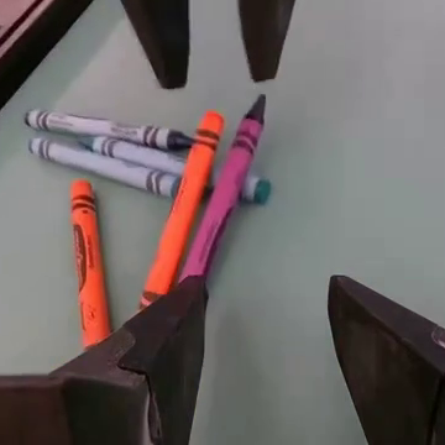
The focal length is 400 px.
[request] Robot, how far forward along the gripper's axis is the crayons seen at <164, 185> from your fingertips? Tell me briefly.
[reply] Roughly 5.1 centimetres.
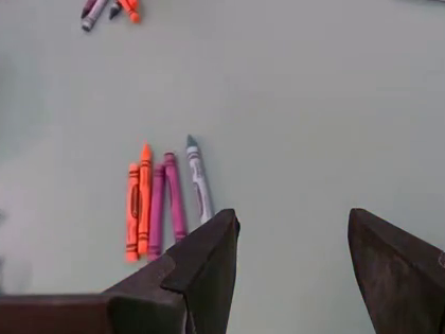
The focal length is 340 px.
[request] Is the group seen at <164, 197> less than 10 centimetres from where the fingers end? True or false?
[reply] False.
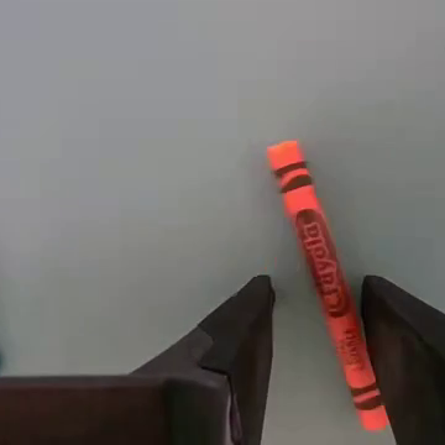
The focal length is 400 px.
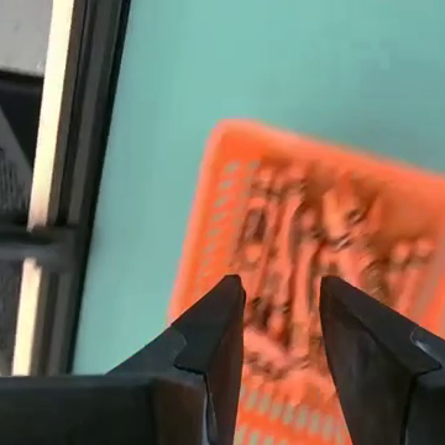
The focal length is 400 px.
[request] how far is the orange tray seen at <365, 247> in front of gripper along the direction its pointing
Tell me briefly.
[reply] It's 7.4 centimetres.
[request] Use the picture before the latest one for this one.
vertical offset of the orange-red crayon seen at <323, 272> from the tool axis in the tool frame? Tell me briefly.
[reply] 0.8 centimetres up in the wrist view.
